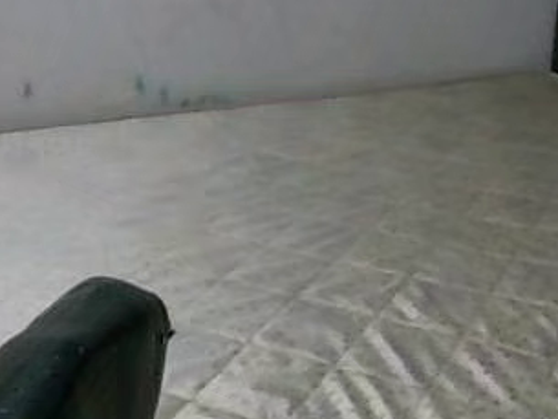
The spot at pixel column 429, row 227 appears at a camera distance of 3.0 feet.
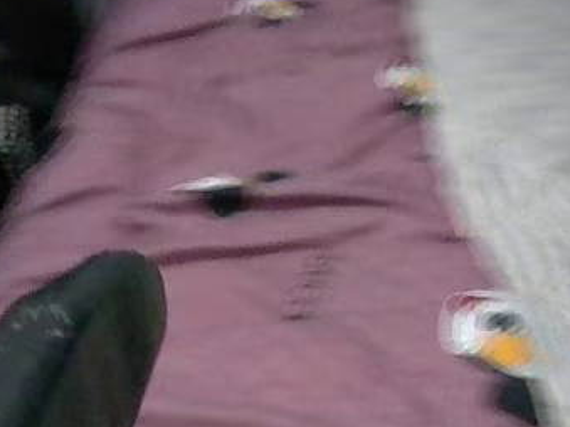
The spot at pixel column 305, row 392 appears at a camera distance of 1.6 feet.
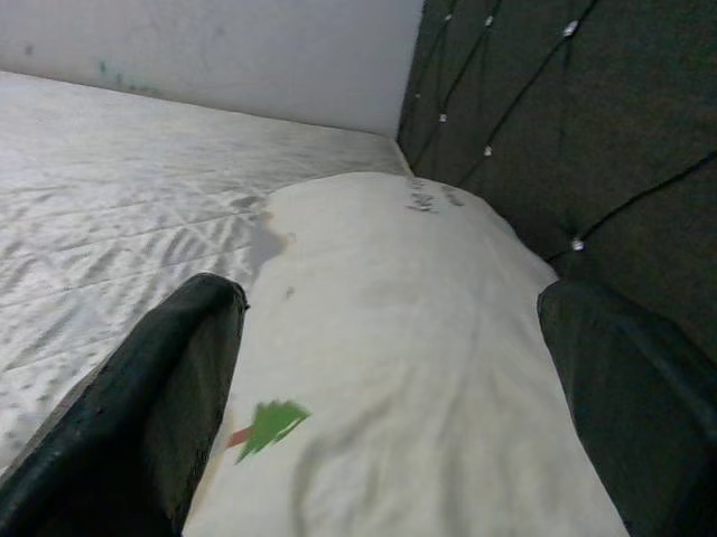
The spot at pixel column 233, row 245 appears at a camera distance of 2.2 feet.
